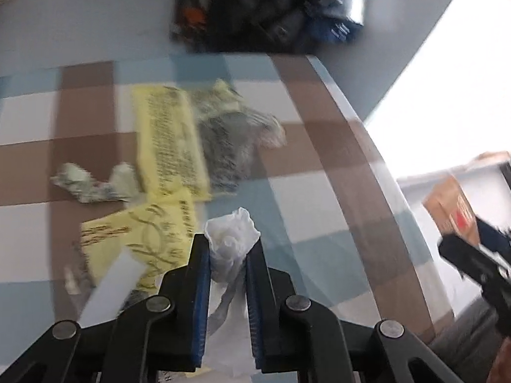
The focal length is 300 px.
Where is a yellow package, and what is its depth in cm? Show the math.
Pixel: (169, 143)
Endpoints: (137, 150), (198, 136)
Apparent span = √((198 − 137)² + (150 − 136)²) = 63 px
Physical span ≈ 5.3 cm
Depth = focal length × physical span ÷ apparent span = 300 × 5.3 ÷ 63 = 25.2 cm
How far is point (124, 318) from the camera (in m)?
0.072
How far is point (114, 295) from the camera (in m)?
0.173
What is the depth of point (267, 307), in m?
0.078
